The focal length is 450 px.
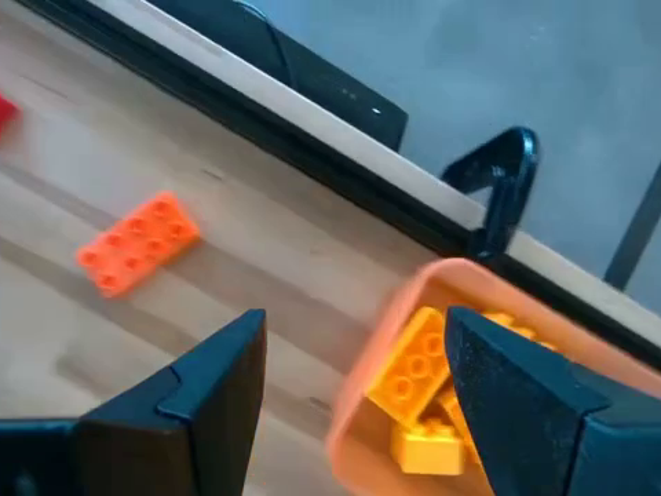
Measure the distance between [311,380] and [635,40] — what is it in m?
1.562

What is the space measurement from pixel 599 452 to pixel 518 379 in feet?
0.059

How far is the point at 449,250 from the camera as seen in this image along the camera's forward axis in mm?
297

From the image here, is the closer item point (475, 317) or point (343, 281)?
point (475, 317)

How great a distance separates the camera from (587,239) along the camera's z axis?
4.137 feet

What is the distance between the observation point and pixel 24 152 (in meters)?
0.276

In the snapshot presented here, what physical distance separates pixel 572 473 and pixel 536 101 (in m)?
1.405

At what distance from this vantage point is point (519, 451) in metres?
0.075

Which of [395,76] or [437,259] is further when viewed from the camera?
[395,76]

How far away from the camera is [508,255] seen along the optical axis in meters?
0.283

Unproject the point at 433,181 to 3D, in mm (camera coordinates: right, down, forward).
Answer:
(67, -44, 295)

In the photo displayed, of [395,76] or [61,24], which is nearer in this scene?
[61,24]

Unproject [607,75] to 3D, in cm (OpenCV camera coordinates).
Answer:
(81.1, -50.6, 131.7)

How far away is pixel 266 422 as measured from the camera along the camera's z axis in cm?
28.6

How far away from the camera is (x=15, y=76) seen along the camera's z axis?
0.278m

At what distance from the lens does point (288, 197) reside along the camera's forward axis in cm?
29.9

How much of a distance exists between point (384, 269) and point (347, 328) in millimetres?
47

